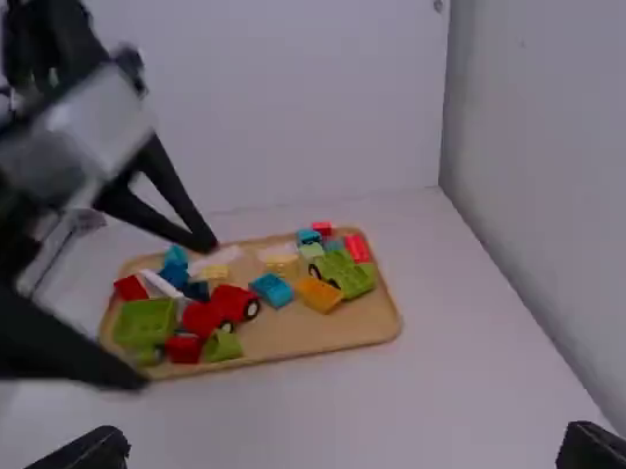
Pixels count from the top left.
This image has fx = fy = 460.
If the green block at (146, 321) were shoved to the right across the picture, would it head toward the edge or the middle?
the middle
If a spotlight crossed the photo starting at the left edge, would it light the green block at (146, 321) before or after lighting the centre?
before
